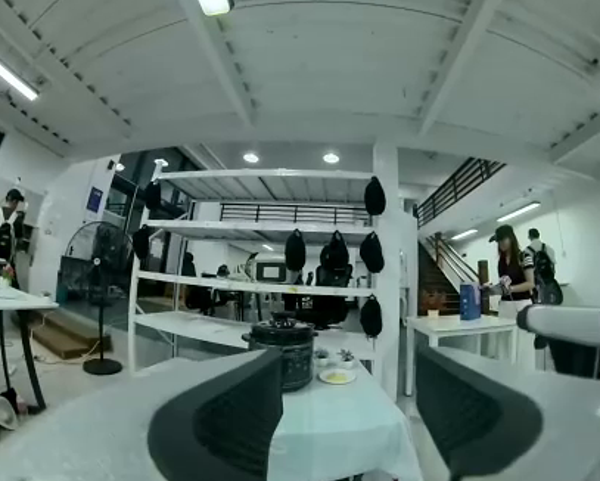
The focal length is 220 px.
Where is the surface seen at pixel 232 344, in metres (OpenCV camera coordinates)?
(-0.481, 0.699, 1.471)

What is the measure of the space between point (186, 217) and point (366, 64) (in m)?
2.296

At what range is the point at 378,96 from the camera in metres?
1.942

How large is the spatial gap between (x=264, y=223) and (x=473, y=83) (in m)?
2.265

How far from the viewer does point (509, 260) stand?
4.786 feet

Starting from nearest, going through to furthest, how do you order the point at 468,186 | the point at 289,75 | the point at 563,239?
1. the point at 289,75
2. the point at 563,239
3. the point at 468,186

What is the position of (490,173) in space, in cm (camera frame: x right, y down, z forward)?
(364.7, -137.0, 324.7)

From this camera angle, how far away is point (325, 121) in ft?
7.587

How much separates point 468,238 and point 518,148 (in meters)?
3.901

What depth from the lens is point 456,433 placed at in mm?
50

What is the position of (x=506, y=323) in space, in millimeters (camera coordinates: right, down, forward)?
(1549, 671, 1189)

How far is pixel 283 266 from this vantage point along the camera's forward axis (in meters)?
1.720

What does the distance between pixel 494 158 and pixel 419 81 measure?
1466mm

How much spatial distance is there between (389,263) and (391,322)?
0.513 meters

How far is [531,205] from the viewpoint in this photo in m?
2.661

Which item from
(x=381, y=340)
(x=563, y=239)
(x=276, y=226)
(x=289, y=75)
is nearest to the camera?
(x=381, y=340)

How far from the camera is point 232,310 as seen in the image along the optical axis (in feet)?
13.561

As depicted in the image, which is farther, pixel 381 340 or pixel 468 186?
pixel 468 186

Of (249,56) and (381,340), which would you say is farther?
(249,56)

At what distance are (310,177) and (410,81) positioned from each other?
4.468 feet

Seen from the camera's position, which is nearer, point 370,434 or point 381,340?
point 370,434

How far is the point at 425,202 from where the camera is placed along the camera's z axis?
6159 mm

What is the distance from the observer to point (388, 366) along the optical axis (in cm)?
160.3
